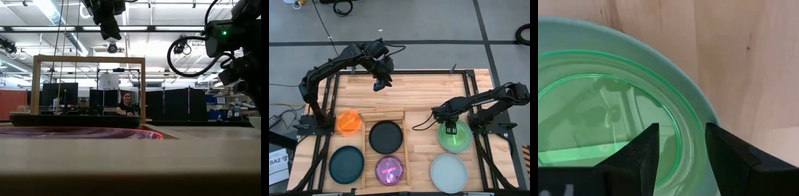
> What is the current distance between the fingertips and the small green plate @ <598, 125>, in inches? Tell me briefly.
Straight-line range from the fingertips to the small green plate @ <598, 125>: 2.5 inches.
